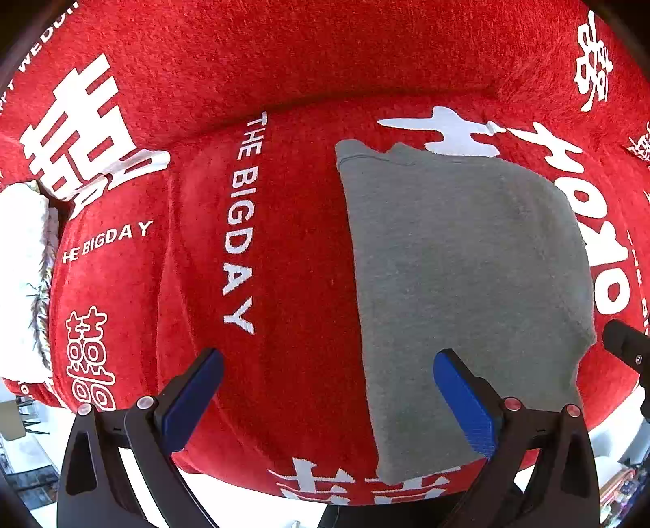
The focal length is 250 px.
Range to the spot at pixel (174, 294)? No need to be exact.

258 mm

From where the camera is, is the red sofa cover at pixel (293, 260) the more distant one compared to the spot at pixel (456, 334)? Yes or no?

yes

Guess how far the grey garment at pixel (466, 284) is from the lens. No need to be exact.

156 mm

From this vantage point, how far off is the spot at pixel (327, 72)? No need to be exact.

226 mm

